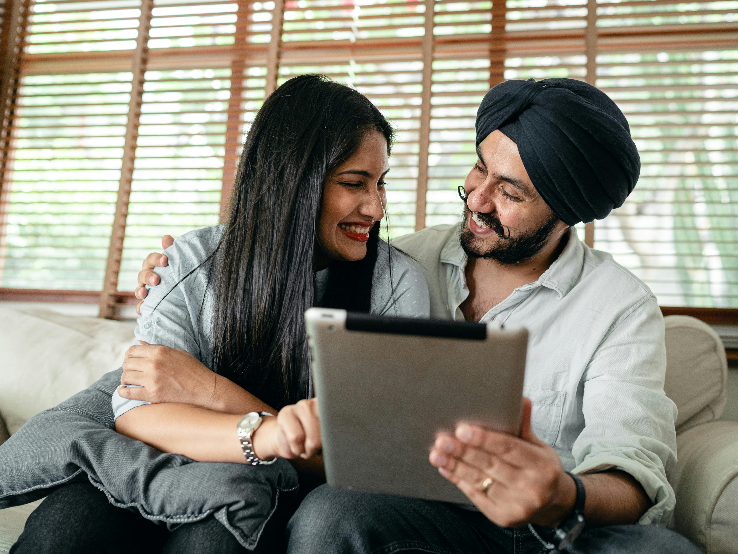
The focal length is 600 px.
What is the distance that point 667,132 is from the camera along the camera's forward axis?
2.00 meters

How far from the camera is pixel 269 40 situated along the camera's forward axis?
232 centimetres

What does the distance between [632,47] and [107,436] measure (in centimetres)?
199

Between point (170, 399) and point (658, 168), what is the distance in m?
1.72

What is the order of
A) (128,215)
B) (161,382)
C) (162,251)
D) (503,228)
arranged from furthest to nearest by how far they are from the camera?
(128,215) > (162,251) > (503,228) > (161,382)

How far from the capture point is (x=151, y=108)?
236cm

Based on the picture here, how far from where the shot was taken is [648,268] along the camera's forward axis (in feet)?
6.38

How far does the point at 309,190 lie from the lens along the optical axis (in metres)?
1.16

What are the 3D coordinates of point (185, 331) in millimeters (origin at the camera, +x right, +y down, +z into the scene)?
(-352, 105, 1144)

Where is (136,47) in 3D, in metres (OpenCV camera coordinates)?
(-0.94, -0.93, 2.40)

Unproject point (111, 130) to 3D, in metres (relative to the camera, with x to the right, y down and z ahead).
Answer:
(-1.06, -0.60, 2.44)

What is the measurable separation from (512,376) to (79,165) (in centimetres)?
229

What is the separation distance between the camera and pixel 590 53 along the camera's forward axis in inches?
80.6

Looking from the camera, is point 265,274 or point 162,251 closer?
point 265,274

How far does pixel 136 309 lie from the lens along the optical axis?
57.3 inches

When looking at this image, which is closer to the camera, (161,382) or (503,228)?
(161,382)

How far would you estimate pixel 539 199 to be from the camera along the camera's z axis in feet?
4.38

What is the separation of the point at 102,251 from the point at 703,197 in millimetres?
2172

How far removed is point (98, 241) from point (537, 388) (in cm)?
184

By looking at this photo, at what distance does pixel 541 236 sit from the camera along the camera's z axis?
4.42 ft

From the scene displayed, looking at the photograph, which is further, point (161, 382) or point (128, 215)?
point (128, 215)

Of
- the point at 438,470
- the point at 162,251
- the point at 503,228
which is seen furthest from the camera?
the point at 162,251

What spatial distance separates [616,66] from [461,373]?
175cm
